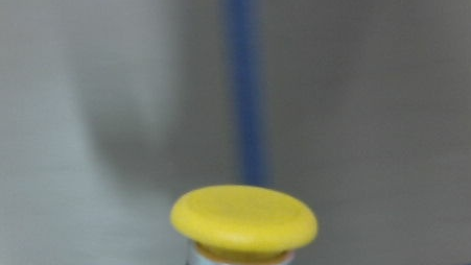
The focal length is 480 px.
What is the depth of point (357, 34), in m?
0.201
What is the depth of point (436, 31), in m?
0.201
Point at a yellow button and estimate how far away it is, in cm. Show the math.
Pixel: (248, 222)
Edges: (172, 223), (316, 223)
Apparent span = 316 − 172 = 144 px
True span ≈ 3.9 cm
Depth = focal length × true span ÷ apparent span = 480 × 3.9 ÷ 144 = 13.0 cm
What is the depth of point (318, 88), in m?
0.206
